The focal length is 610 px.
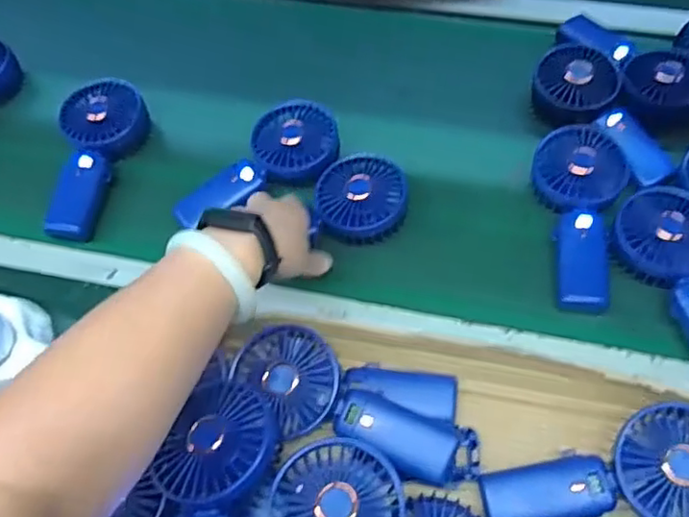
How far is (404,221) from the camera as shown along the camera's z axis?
1.932 feet

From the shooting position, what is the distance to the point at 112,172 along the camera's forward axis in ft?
2.148

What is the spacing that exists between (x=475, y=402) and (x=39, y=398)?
1.034 ft

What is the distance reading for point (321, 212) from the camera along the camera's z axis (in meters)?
0.575

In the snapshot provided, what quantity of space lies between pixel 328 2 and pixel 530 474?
62.0 cm

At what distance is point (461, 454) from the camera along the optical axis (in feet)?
1.555

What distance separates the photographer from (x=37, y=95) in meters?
0.770

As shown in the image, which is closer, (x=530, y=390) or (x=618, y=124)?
(x=530, y=390)

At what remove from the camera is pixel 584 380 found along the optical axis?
18.20 inches

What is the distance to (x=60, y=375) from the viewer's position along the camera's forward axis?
0.323 meters

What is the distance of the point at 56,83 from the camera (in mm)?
788

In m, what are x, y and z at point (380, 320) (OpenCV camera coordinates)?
(0.032, 0.056, 0.547)

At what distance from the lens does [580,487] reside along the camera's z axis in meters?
0.427

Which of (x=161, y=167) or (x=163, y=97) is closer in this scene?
(x=161, y=167)

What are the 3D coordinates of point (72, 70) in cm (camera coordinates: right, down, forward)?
(-40.4, -28.0, 93.7)

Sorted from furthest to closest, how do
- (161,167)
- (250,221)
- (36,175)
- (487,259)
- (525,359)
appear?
(36,175)
(161,167)
(487,259)
(525,359)
(250,221)

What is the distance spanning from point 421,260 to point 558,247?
0.413ft

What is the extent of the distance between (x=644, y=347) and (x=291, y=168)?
366 mm

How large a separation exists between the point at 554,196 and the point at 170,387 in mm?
386

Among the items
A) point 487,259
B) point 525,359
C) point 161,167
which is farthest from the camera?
point 161,167

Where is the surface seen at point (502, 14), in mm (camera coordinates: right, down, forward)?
(187, -288, 718)

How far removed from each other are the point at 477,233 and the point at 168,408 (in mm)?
328
